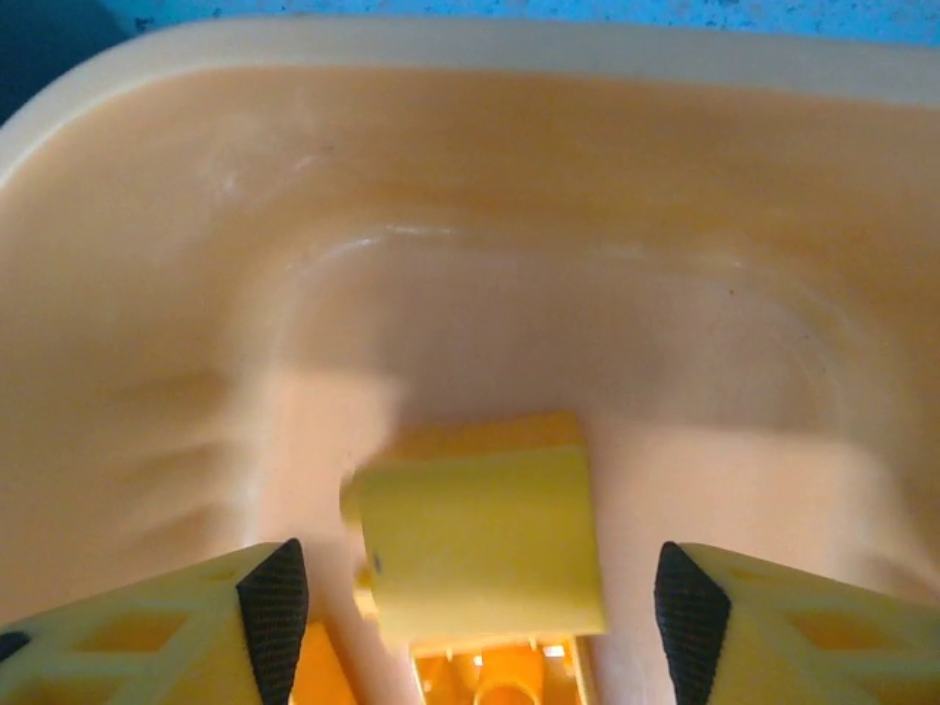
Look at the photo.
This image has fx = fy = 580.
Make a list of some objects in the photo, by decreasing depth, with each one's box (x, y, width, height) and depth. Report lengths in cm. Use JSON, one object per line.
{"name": "beige plastic bin", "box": [0, 21, 940, 684], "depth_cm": 11.2}
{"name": "yellow toy block", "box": [342, 413, 263, 292], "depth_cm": 9.6}

